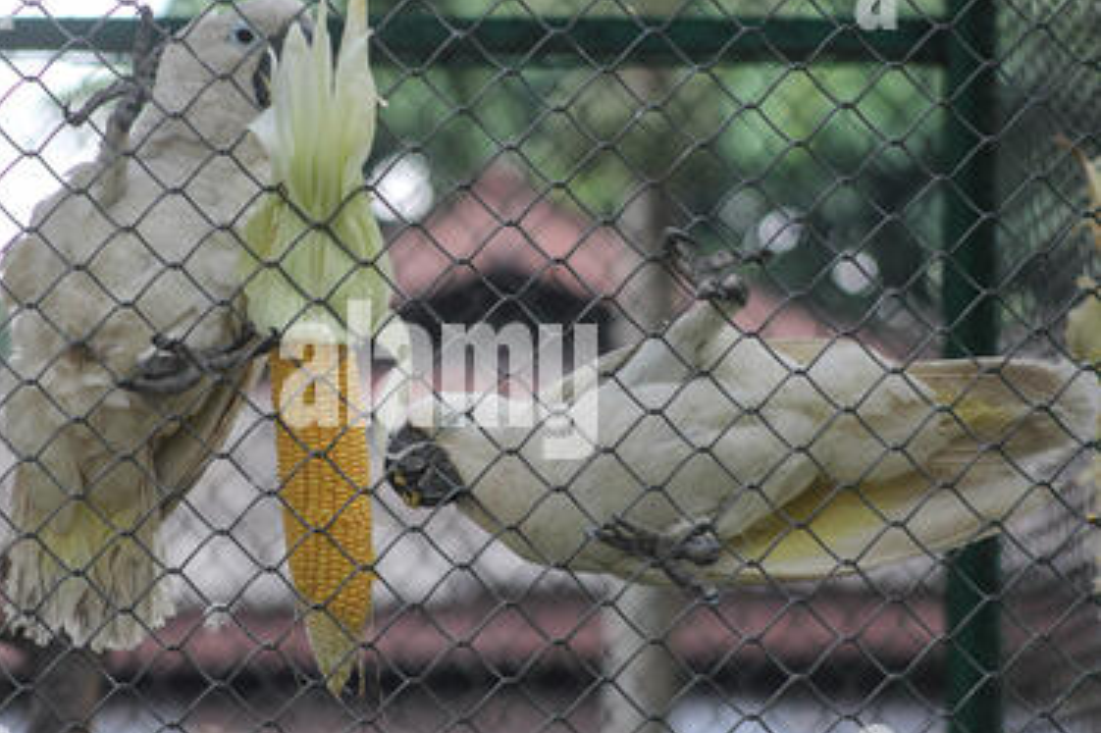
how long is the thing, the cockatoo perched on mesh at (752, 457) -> It's about 32.7 centimeters long.
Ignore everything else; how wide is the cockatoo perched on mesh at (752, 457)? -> I'd estimate 14.3 centimeters.
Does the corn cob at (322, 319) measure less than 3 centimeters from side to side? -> nope
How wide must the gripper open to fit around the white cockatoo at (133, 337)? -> Looks like 12.5 centimeters.
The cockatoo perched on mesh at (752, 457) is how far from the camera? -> Around 115.0 centimeters.
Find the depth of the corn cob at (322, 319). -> Roughly 112.6 centimeters from the viewpoint.
